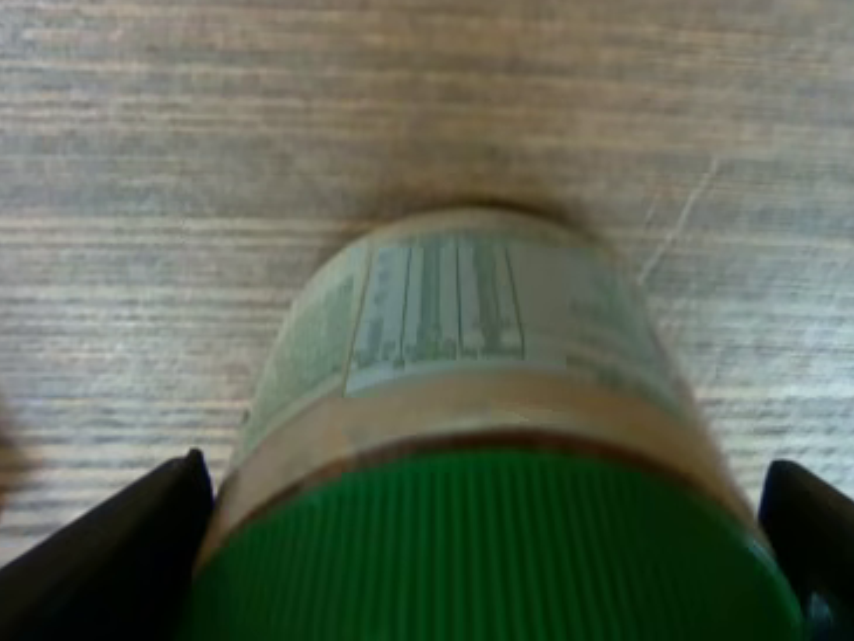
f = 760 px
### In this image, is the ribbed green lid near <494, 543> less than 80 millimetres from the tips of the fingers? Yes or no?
Yes.

